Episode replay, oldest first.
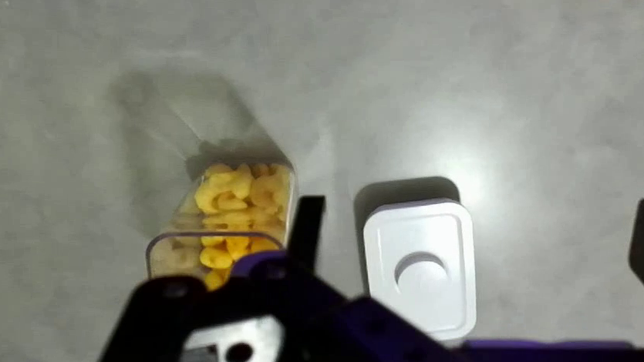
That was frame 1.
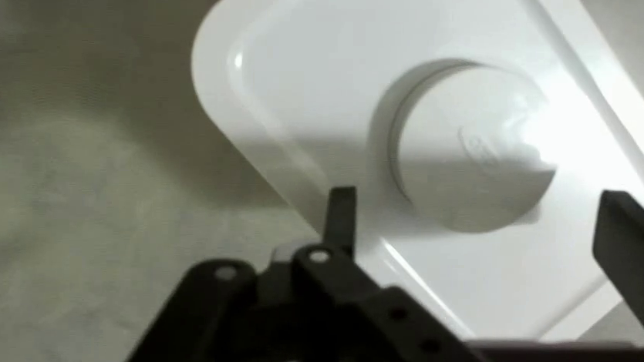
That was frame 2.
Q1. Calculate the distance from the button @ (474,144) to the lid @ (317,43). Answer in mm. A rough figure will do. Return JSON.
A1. {"estimate_mm": 53}

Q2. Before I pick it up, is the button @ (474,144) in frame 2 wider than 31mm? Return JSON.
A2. {"estimate": true}

